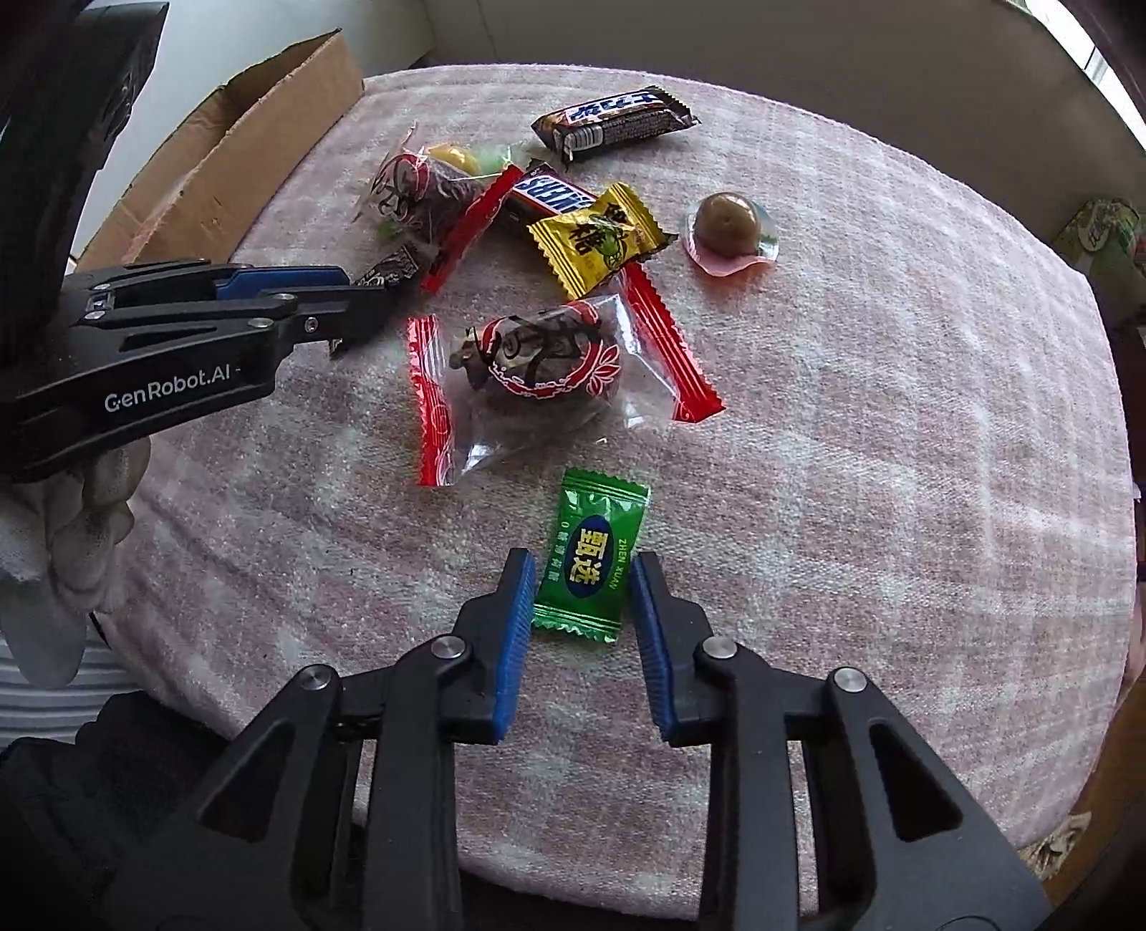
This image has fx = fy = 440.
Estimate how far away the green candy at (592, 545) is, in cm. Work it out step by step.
Physical size ≈ 4.6 cm
Opposite edges: (573, 632), (609, 476)
Size in the image = √((609 - 573)² + (632 - 476)²) = 160 px
Depth = focal length · physical size / size in the image = 440 · 4.6 / 160 = 12.6 cm
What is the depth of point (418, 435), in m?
0.140
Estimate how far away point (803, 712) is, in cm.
6.2
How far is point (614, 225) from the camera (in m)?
0.132
